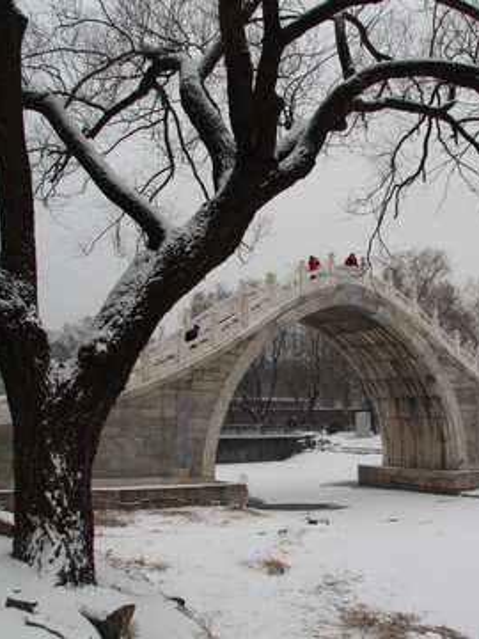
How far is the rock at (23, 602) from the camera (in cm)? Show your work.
Endpoints: (5, 598), (37, 606)
True size ≈ 20.5 cm
Size in the image = √((37 - 5)² + (606 - 598)²) = 33 px
Focal length ≈ 710 px
Depth = focal length · true size / size in the image = 710 · 20.5 / 33 = 441.1 cm
